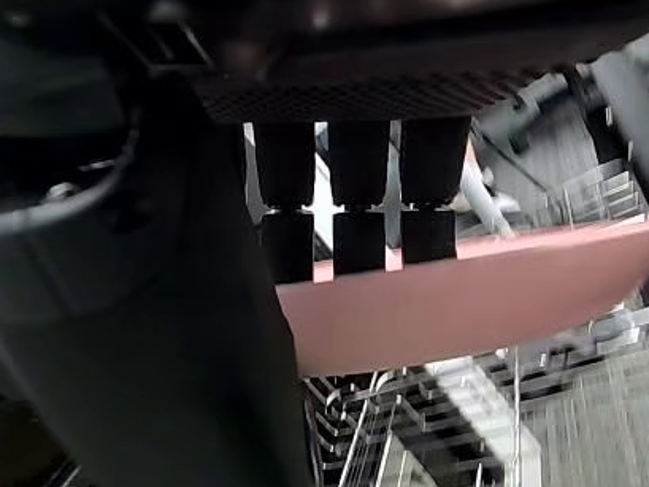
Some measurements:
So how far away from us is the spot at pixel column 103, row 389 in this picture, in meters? The spot at pixel column 103, row 389 sits about 0.056 meters away.
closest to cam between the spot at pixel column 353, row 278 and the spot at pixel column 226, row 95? The spot at pixel column 226, row 95 is nearer the lens.
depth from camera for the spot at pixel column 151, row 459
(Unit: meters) I'd estimate 0.063 meters.
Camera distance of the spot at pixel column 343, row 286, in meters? Depth: 0.108 meters.
